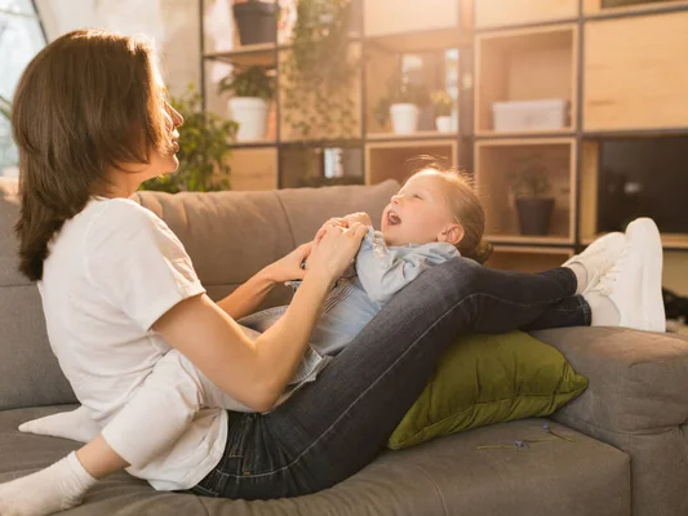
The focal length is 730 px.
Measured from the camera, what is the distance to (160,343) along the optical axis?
3.79 ft

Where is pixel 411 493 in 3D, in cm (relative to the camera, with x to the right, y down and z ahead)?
(11, 40, 124)

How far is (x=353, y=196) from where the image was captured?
2079 millimetres

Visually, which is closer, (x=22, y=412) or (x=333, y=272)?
(x=333, y=272)

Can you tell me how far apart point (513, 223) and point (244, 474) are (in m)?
2.54

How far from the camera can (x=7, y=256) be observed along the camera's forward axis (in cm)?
164

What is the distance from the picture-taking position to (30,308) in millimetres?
1642

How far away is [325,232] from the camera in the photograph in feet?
4.60

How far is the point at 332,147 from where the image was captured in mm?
3554

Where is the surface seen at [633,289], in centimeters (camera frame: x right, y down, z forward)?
(70, 8, 177)

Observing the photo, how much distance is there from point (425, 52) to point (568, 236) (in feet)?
3.73

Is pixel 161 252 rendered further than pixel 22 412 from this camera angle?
No

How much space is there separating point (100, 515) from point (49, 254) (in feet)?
1.35

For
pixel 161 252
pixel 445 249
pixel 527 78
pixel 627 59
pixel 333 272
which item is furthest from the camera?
pixel 527 78

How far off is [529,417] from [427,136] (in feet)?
6.34

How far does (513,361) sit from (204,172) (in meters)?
2.20

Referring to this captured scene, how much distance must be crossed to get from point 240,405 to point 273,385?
12cm

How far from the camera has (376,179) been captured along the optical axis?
137 inches

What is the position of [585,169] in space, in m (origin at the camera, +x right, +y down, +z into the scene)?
(1.08, -0.40, 3.28)

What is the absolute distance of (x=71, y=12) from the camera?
3.88m

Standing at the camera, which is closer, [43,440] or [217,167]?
[43,440]

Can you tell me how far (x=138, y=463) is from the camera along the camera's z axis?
3.62 feet

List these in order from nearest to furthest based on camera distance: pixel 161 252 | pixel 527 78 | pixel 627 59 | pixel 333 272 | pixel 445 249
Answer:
1. pixel 161 252
2. pixel 333 272
3. pixel 445 249
4. pixel 627 59
5. pixel 527 78
